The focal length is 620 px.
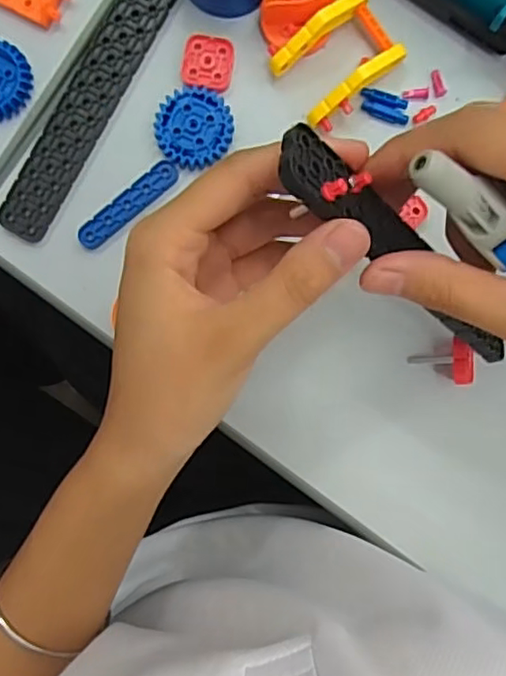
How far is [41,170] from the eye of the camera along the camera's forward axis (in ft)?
1.079

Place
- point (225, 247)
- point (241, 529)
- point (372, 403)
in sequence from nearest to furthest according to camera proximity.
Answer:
point (225, 247), point (372, 403), point (241, 529)

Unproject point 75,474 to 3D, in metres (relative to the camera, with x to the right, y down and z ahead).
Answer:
(-0.076, 0.058, 0.260)

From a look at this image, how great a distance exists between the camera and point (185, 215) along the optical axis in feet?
0.749

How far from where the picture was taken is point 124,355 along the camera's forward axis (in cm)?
23.9

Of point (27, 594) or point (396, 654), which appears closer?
point (396, 654)

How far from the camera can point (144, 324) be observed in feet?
0.764

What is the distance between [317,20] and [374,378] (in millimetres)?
176

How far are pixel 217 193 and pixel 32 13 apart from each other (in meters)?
0.189

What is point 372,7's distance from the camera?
332mm

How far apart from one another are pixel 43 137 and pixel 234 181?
0.154 m

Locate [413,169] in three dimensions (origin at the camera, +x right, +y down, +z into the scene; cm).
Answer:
(5.0, -5.2, 19.7)

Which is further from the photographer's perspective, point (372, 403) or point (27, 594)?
point (372, 403)

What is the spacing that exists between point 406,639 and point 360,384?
0.467 ft

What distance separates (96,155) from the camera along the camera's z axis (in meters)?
0.330

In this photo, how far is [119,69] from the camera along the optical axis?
332mm

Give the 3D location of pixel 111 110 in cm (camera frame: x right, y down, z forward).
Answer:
(-7.3, -11.7, 33.1)

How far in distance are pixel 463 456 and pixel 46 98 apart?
0.936 ft

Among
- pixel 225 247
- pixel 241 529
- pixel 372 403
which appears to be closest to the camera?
pixel 225 247

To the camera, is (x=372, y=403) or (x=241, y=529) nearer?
(x=372, y=403)

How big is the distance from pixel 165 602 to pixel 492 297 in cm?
24.8

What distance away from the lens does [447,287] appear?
0.216 metres

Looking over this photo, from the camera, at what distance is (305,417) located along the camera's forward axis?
1.063ft
